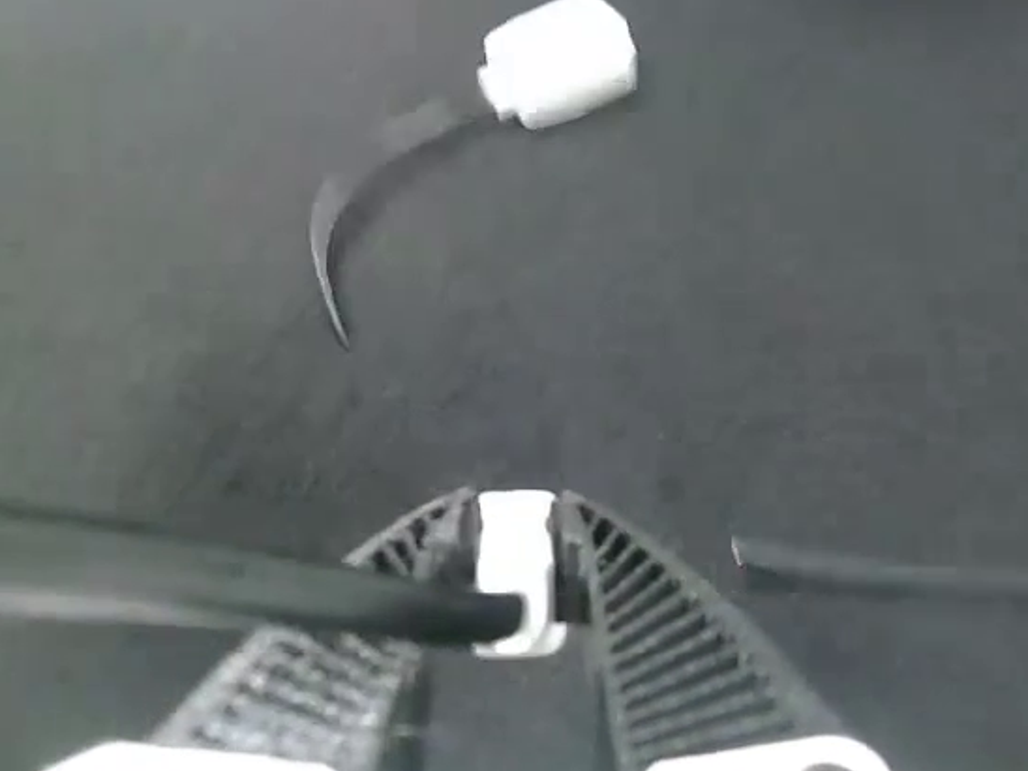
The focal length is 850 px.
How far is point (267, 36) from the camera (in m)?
0.33
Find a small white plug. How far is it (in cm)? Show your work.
Position in the image: (520, 573)
Edge pixels: (475, 574), (554, 574)
Apparent size = 554 - 475 = 79 px
Real size ≈ 1.0 cm
Depth = focal length · real size / apparent size = 850 · 1.0 / 79 = 10.8 cm
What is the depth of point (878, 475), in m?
0.22
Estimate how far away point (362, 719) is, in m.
0.08
